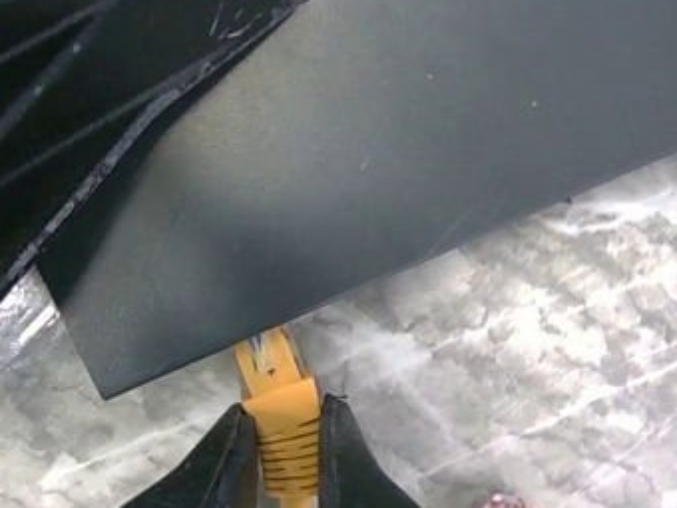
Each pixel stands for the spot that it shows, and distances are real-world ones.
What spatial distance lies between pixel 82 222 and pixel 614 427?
4.42 inches

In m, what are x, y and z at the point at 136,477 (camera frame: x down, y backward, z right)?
(0.044, -0.149, -0.040)

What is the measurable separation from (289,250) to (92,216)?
3.1cm

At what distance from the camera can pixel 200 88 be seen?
0.396 ft

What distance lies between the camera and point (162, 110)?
11.1cm

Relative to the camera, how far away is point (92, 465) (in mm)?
148

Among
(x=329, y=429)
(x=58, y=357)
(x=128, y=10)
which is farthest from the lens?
(x=58, y=357)

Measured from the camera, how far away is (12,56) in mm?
79

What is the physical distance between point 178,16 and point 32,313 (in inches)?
2.83

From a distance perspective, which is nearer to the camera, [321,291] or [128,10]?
[128,10]

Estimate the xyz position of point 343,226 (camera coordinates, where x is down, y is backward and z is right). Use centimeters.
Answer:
(-0.4, -12.6, 0.1)

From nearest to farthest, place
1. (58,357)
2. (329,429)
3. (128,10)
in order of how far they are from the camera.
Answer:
1. (128,10)
2. (329,429)
3. (58,357)

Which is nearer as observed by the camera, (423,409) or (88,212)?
(88,212)

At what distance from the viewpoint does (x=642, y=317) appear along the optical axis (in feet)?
0.524

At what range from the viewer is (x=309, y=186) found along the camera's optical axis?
0.409 ft

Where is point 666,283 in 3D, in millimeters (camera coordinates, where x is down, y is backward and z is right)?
(6, -160, 66)

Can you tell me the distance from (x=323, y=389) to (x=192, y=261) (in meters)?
0.043

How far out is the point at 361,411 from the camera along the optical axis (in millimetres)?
154

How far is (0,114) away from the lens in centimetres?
8.3

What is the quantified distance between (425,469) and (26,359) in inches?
3.18

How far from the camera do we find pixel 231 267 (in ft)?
0.410

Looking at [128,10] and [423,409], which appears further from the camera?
[423,409]
